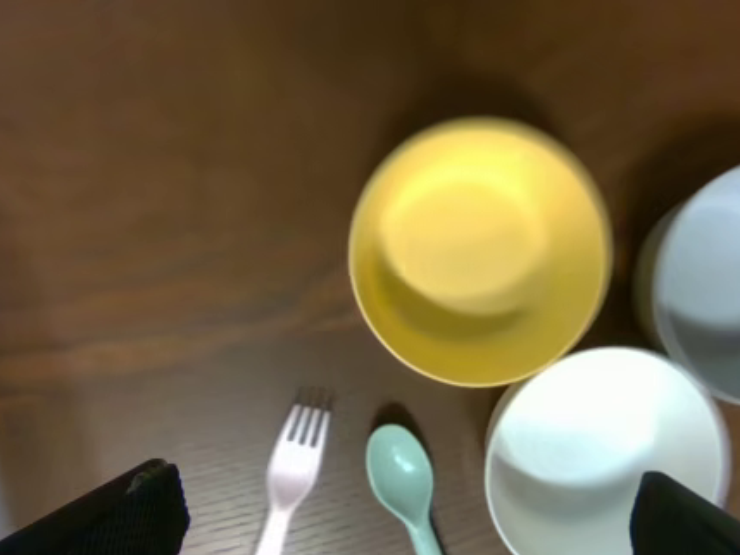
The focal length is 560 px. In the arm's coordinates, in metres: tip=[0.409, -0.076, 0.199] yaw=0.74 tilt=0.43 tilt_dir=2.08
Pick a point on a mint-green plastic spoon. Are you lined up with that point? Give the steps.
Mint-green plastic spoon: pixel (399, 467)
Going straight down, the gripper lands at: (361, 366)
Error right in the picture ≈ 0.020 m
Error up in the picture ≈ -0.054 m
Picture right, in the arm's axes = (cos(yaw), sin(yaw)) = (cos(0.74), sin(0.74)) = (0.738, 0.674)
Picture up, in the arm's axes = (-sin(yaw), cos(yaw)) = (-0.674, 0.738)
Move = error right · picture right + error up · picture up = 0.020 · (0.738, 0.674) + (-0.054) · (-0.674, 0.738) = (0.051, -0.026) m
Goal = tip + move = (0.409, -0.076) + (0.051, -0.026) = (0.460, -0.102) m
Length of the move = √(0.051² + (-0.026)²) = 0.057 m
Lined up (within 0.02 m)? 0.057 ≥ 0.02, so no
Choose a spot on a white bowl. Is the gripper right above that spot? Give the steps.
White bowl: pixel (609, 419)
Going straight down, the gripper lands at: (361, 366)
Error right in the picture ≈ 0.139 m
Error up in the picture ≈ -0.030 m
Picture right, in the arm's axes = (cos(yaw), sin(yaw)) = (cos(0.74), sin(0.74)) = (0.738, 0.674)
Picture up, in the arm's axes = (-sin(yaw), cos(yaw)) = (-0.674, 0.738)
Move = error right · picture right + error up · picture up = 0.139 · (0.738, 0.674) + (-0.030) · (-0.674, 0.738) = (0.123, 0.072) m
Goal = tip + move = (0.409, -0.076) + (0.123, 0.072) = (0.532, -0.004) m
Length of the move = √(0.123² + 0.072²) = 0.143 m
Lined up (within 0.02 m)? 0.143 ≥ 0.02, so no
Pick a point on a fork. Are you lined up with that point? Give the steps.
Fork: pixel (299, 445)
Going straight down, the gripper lands at: (361, 366)
Error right in the picture ≈ -0.033 m
Error up in the picture ≈ -0.042 m
Picture right, in the arm's axes = (cos(yaw), sin(yaw)) = (cos(0.74), sin(0.74)) = (0.738, 0.674)
Picture up, in the arm's axes = (-sin(yaw), cos(yaw)) = (-0.674, 0.738)
Move = error right · picture right + error up · picture up = -0.033 · (0.738, 0.674) + (-0.042) · (-0.674, 0.738) = (0.004, -0.053) m
Goal = tip + move = (0.409, -0.076) + (0.004, -0.053) = (0.413, -0.129) m
Length of the move = √(0.004² + (-0.053)²) = 0.053 m
Lined up (within 0.02 m)? 0.053 ≥ 0.02, so no
